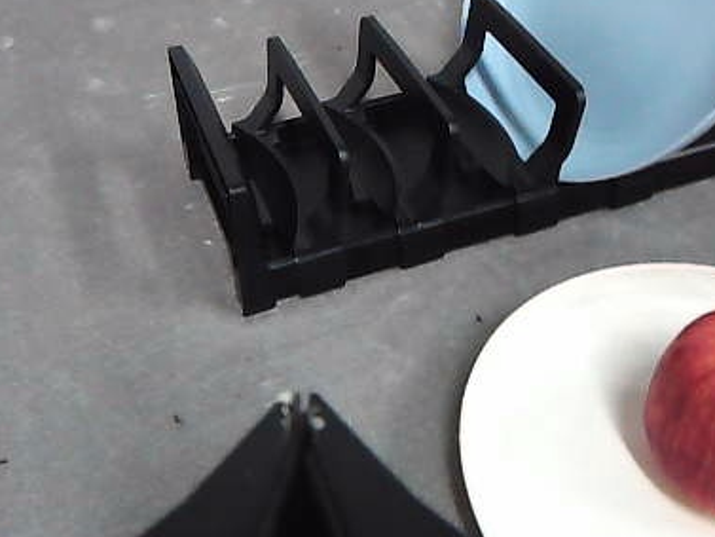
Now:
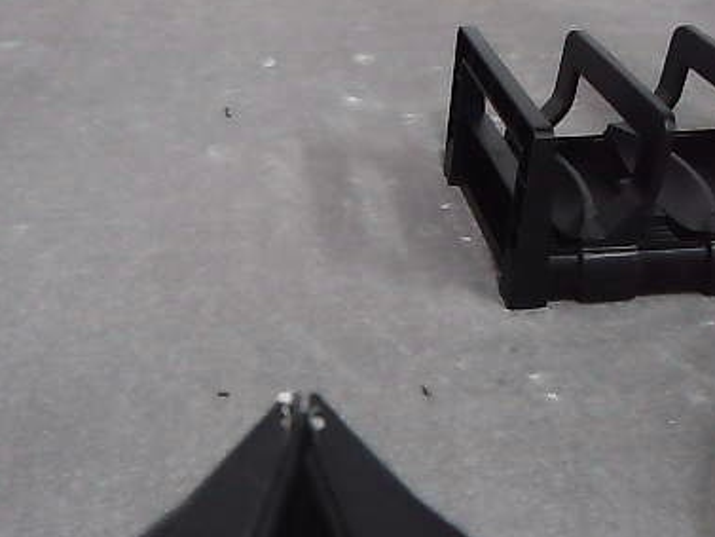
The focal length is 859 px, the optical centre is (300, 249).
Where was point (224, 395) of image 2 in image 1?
[4, 463]
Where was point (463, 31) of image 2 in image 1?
[171, 53]
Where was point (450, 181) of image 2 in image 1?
[192, 176]
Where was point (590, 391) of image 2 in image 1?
[309, 389]
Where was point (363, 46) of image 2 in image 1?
[100, 6]
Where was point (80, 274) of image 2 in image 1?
out of view
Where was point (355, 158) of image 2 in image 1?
[102, 161]
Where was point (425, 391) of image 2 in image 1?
[177, 419]
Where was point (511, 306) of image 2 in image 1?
[246, 313]
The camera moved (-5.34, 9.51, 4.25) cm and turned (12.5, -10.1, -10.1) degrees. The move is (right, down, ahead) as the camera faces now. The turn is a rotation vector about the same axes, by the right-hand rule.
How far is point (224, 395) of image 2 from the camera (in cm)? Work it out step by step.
In image 1: (4, 463)
Lens distortion: small
With the camera's turn undone = (4, 463) rotated by (-12.5, 10.1, 10.1) degrees = (100, 614)
Shift in y = 614 - 395 = 219 px
Pixels from centre = 614 - 249 = 365 px
Depth = (focal length × move down - pixels from centre × move ahead) / shift = (859 × 9.51 - 365 × 4.25) / 219 = (8169.09 - 1551.25) / 219 = 6617.84 / 219 = 30.2 cm
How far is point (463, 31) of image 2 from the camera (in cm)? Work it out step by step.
In image 1: (171, 53)
Lens distortion: small
With the camera's turn undone = (171, 53) rotated by (-12.5, 10.1, 10.1) degrees = (343, 238)
Shift in y = 238 - 31 = 207 px
Pixels from centre = 238 - 249 = -11 px
Depth = (focal length × move down - pixels from centre × move ahead) / shift = (859 × 9.51 - (-11) × 4.25) / 207 = (8169.09 - (-46.75)) / 207 = 8215.84 / 207 = 39.7 cm
